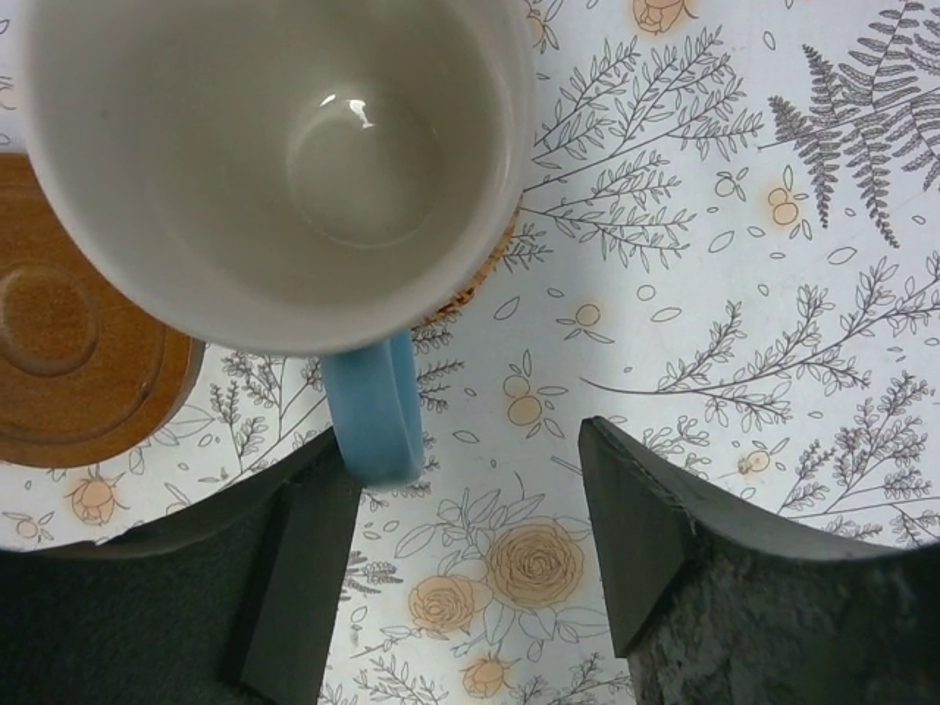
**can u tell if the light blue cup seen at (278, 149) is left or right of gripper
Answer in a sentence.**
Relative to my fingers, the light blue cup seen at (278, 149) is on my left.

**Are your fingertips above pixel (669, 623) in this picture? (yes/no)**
Yes.

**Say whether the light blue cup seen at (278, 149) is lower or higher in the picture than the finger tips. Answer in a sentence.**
The light blue cup seen at (278, 149) is higher in the picture.

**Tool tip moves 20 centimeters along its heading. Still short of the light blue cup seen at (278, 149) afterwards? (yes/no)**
No

